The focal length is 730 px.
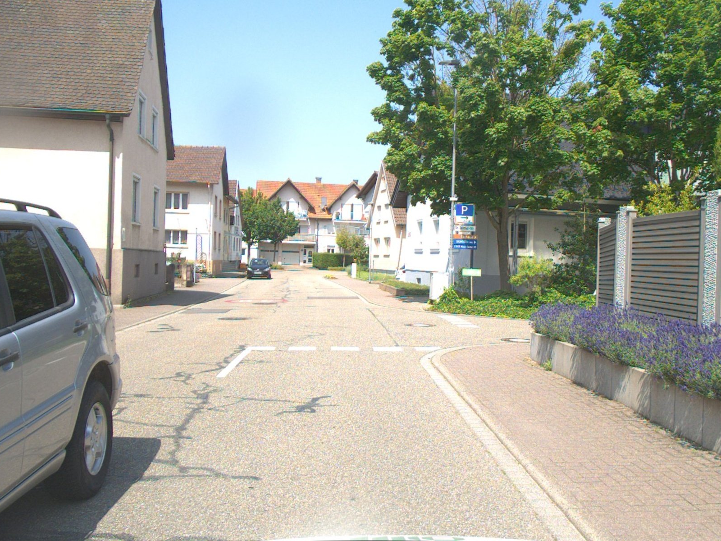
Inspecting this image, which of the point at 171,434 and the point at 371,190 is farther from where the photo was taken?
the point at 371,190

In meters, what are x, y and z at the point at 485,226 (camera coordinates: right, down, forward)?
(5.28, -1.75, 30.58)

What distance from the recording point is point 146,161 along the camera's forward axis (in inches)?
985

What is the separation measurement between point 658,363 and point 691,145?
22.3m

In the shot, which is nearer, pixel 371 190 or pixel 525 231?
pixel 525 231

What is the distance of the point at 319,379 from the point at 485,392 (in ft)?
7.00

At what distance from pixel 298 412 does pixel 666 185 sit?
648 centimetres

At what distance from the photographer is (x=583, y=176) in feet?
80.9

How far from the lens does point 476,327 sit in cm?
1699

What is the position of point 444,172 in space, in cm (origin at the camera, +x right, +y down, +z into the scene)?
(276, -305, 2383)

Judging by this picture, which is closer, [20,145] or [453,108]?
[20,145]

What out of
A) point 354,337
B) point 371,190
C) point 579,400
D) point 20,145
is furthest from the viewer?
point 371,190

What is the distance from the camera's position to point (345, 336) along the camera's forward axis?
14686 mm

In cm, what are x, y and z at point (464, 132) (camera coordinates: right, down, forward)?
(318, -402, 2223)

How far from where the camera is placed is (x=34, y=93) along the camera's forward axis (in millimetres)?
20892

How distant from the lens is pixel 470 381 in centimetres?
904

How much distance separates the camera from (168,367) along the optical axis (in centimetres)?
1013

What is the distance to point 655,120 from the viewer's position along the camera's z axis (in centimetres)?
2462

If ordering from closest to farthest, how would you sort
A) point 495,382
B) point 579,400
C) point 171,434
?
point 171,434
point 579,400
point 495,382

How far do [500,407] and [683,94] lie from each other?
20.0 metres

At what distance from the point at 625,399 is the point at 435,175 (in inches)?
662

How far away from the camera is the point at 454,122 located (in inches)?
873

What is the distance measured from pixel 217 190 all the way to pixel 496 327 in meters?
40.1
